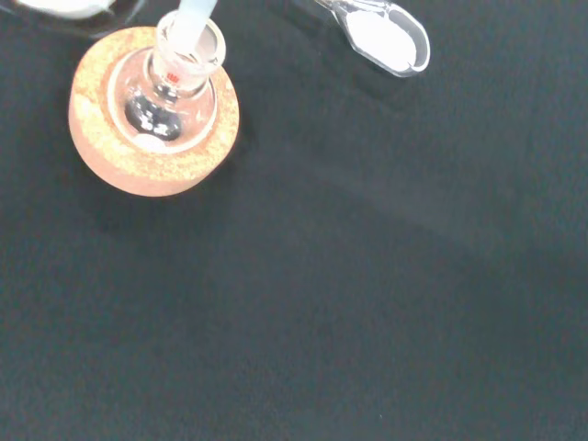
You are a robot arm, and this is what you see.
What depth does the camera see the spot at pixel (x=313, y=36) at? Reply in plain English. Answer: I'd estimate 0.348 metres.
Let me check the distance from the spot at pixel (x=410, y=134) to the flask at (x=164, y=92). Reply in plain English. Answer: Approximately 0.184 metres.
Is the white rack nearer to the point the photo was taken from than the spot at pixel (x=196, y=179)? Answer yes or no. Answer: I can't spot any white rack.
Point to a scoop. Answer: (x=381, y=36)
